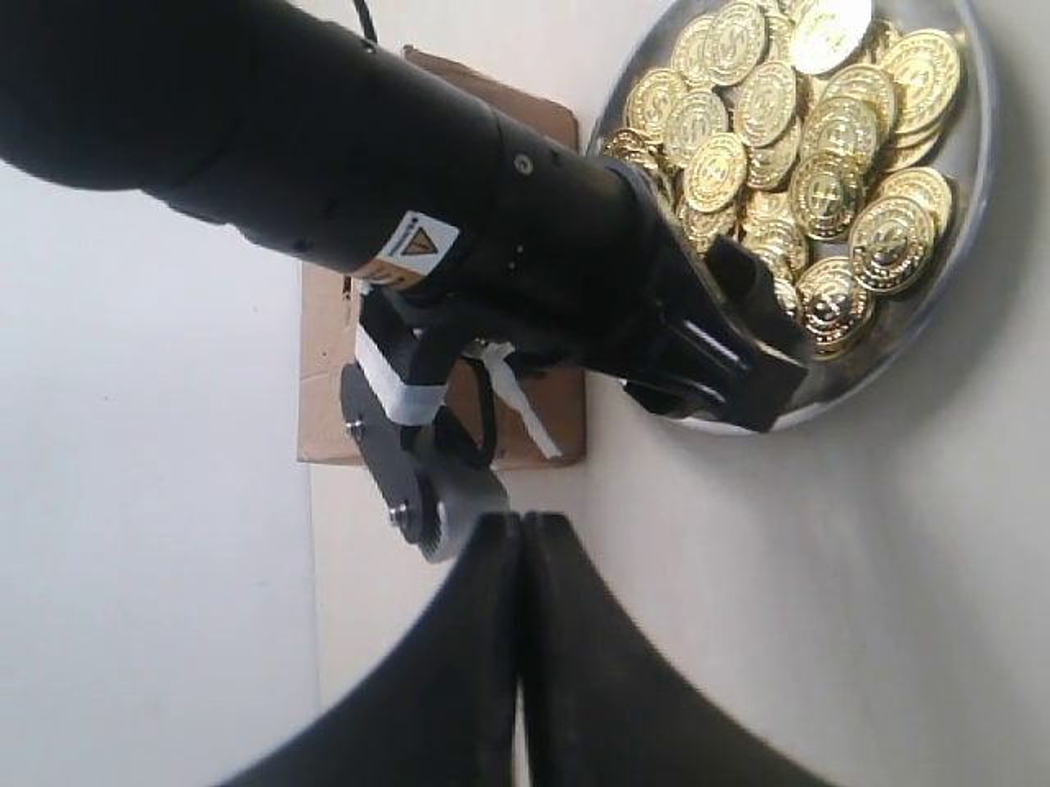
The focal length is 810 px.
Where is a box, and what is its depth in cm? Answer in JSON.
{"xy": [330, 294], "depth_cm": 43.8}
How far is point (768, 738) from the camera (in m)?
0.316
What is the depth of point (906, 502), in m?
0.278
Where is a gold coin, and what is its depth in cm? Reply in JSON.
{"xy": [894, 233], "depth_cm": 28.0}
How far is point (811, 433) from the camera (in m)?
0.310
